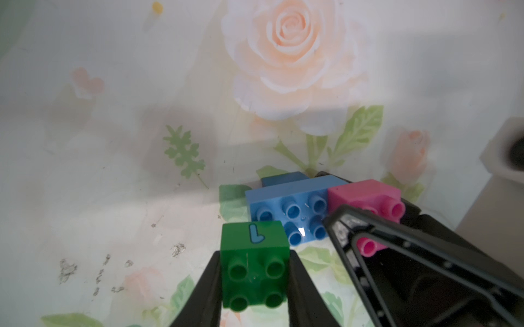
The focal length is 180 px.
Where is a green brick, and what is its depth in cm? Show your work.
Pixel: (253, 256)
Edge pixels: (221, 268), (287, 264)
Apparent size = sqrt((287 - 221)**2 + (268 - 264)**2) = 66 px
Actual size ~ 2.8 cm
Depth = focal length * actual size / apparent size = 180 * 2.8 / 66 = 7.6 cm
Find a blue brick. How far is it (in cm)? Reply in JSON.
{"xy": [293, 202], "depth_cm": 11.1}
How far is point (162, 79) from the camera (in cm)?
12.3
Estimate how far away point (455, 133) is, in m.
0.188
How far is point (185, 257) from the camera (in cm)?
14.4
